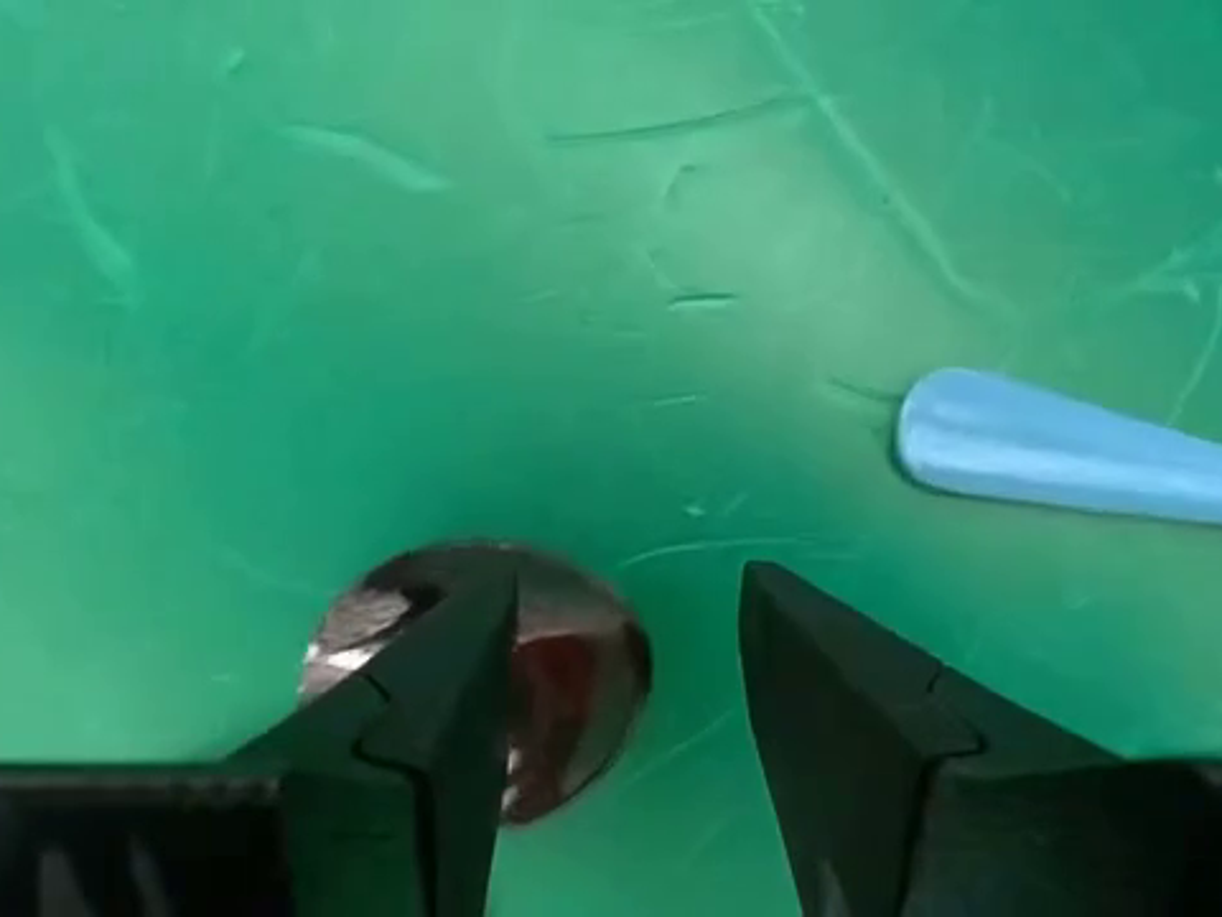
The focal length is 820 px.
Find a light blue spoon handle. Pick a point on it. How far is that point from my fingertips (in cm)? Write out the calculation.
Where the fingertips would meet: pixel (618, 601), depth: about 10.9 cm
Light blue spoon handle: pixel (1004, 441), depth: about 12.9 cm
Ahead = object depth - fingertip depth = 12.9 - 10.9 = 2.0 cm
Right of the fingertips: about 6.3 cm
Down from the fingertips: about -2.2 cm
Distance = sqrt(ahead^2 + right^2 + down^2) = sqrt(2.0^2 + 6.3^2 + (-2.2)^2) = 7.0 cm
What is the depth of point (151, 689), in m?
0.171
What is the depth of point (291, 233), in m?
0.168
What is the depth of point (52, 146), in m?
0.184
